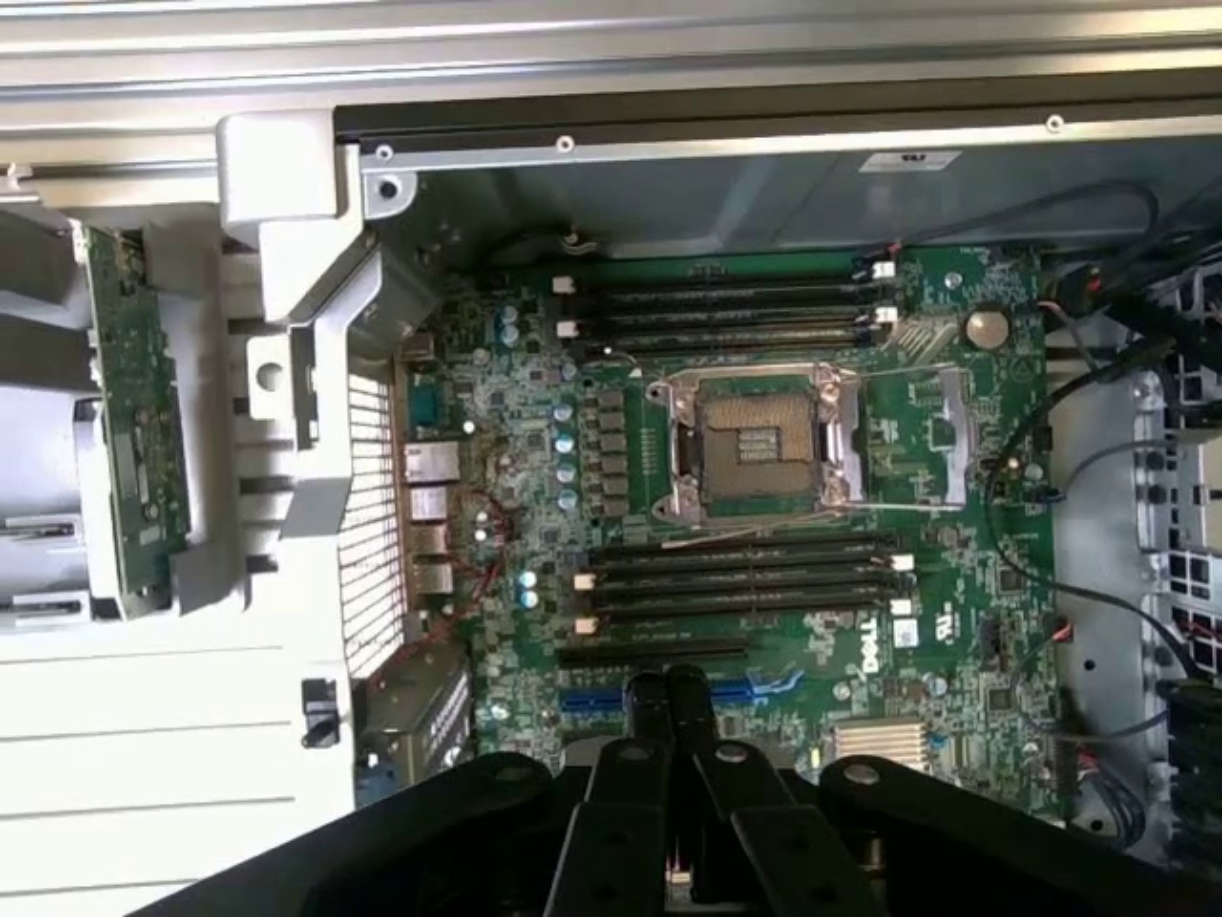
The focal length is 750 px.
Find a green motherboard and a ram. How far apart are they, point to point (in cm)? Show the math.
Green motherboard: pixel (953, 572), depth ≈ 36.1 cm
Ram: pixel (736, 321), depth ≈ 35.7 cm
Gap across the image ≈ 16.0 cm
Depth gap = 36.1 - 35.7 = 0.4 cm
Straight-line distance = √(gap across the image² + depth gap²) = √(16.0² + 0.4²) = 16.0 cm
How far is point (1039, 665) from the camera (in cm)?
36.2
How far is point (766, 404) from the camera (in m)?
0.358
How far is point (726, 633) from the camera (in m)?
0.361
